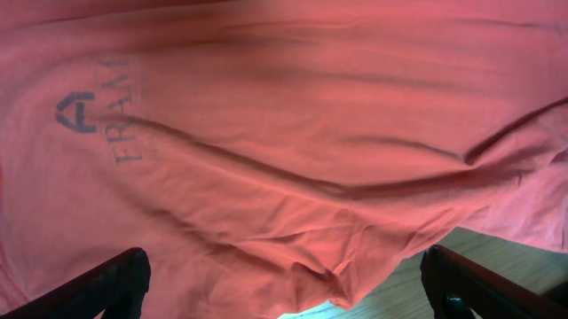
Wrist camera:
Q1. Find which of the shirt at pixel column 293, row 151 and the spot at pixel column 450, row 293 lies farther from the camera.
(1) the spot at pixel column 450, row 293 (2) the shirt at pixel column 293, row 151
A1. (2)

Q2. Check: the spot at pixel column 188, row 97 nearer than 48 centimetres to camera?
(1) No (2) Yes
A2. (2)

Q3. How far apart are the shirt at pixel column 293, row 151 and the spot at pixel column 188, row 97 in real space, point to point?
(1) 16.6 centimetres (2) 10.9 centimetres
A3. (2)

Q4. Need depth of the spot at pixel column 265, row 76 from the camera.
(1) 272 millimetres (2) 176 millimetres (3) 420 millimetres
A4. (1)

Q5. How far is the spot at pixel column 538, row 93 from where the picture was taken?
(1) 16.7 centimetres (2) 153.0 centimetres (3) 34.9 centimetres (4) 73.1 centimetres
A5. (3)

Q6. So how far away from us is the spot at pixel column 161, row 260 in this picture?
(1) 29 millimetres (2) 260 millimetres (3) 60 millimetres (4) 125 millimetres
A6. (2)

